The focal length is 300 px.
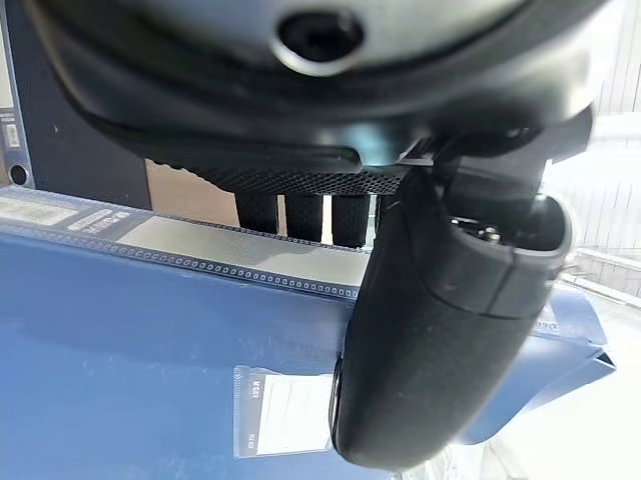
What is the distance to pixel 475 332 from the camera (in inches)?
2.38

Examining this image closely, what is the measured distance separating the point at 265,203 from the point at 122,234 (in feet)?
0.16

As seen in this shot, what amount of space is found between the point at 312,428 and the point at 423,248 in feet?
0.34

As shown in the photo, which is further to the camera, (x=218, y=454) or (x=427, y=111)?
(x=218, y=454)

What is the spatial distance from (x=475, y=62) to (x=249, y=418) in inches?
5.21

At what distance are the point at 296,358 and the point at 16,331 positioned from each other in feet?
0.32

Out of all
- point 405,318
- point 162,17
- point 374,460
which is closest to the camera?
point 162,17

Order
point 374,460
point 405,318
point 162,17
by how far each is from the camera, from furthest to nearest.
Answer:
point 374,460 → point 405,318 → point 162,17

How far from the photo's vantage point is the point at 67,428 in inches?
5.19

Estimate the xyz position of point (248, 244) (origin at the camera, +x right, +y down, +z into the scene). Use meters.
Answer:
(-0.030, -0.003, 0.104)

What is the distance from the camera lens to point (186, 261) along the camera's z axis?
0.305 ft

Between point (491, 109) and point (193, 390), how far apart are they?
127 millimetres

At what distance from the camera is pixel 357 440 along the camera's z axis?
83mm

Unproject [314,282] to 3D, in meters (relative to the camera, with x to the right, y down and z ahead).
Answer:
(-0.006, 0.009, 0.093)

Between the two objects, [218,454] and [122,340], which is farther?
[218,454]

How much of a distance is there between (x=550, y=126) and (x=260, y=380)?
10.9 centimetres

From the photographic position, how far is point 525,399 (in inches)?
4.61

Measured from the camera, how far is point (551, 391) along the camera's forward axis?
0.11 metres

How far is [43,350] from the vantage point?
4.28 inches

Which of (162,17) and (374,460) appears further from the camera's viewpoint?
(374,460)

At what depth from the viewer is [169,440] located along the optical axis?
0.14 m

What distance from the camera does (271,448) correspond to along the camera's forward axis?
13.3 cm

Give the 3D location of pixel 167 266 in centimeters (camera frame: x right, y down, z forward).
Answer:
(-4.9, 0.4, 9.0)
